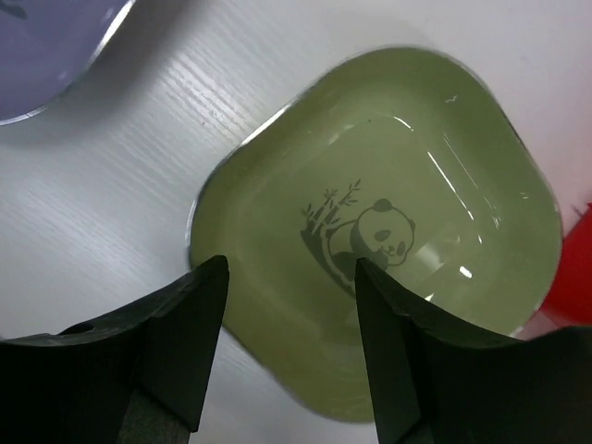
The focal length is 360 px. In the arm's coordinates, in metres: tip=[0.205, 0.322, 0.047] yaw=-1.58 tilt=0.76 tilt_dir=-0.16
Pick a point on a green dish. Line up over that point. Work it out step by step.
Green dish: at (395, 164)
Where the gripper would land: (284, 250)
Offset right in the picture ≈ 0.056 m
Offset up in the picture ≈ 0.043 m
Picture right, in the arm's axes = (cos(yaw), sin(yaw)) = (cos(-1.58), sin(-1.58)) = (-0.009, -1.000)
Picture up, in the arm's axes = (-sin(yaw), cos(yaw)) = (1.000, -0.009)
Move = offset right × picture right + offset up × picture up = 0.056 × (-0.009, -1.000) + 0.043 × (1.000, -0.009) = (0.042, -0.056) m
New position = tip + move = (0.205, 0.322) + (0.042, -0.056) = (0.247, 0.266) m
Distance to move = √(0.042² + (-0.056)²) = 0.070 m
Lined up before the move (within 0.02 m)? 0.070 ≥ 0.02, so no
